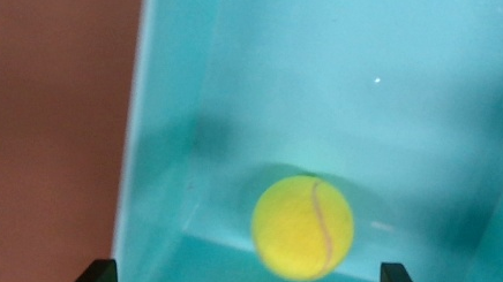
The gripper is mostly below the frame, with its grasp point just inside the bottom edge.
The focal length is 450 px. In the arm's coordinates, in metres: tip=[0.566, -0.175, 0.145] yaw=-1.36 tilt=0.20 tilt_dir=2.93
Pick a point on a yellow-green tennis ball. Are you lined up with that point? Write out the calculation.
Yellow-green tennis ball: pixel (303, 218)
Where the gripper would land: (281, 134)
Error right in the picture ≈ 0.017 m
Error up in the picture ≈ -0.036 m
Picture right, in the arm's axes = (cos(yaw), sin(yaw)) = (cos(-1.36), sin(-1.36)) = (0.209, -0.978)
Picture up, in the arm's axes = (-sin(yaw), cos(yaw)) = (0.978, 0.209)
Move = error right × picture right + error up × picture up = 0.017 × (0.209, -0.978) + (-0.036) × (0.978, 0.209) = (-0.032, -0.024) m
Goal = tip + move = (0.566, -0.175) + (-0.032, -0.024) = (0.534, -0.199) m
Distance to move = √((-0.032)² + (-0.024)²) = 0.040 m
Lined up (within 0.02 m)? 0.040 ≥ 0.02, so no
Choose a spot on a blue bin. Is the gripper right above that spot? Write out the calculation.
Blue bin: pixel (400, 16)
Where the gripper would land: (281, 134)
Error right in the picture ≈ 0.075 m
Error up in the picture ≈ 0.079 m
Picture right, in the arm's axes = (cos(yaw), sin(yaw)) = (cos(-1.36), sin(-1.36)) = (0.209, -0.978)
Picture up, in the arm's axes = (-sin(yaw), cos(yaw)) = (0.978, 0.209)
Move = error right × picture right + error up × picture up = 0.075 × (0.209, -0.978) + 0.079 × (0.978, 0.209) = (0.093, -0.057) m
Goal = tip + move = (0.566, -0.175) + (0.093, -0.057) = (0.659, -0.232) m
Distance to move = √(0.093² + (-0.057)²) = 0.109 m
Lined up (within 0.02 m)? 0.109 ≥ 0.02, so no
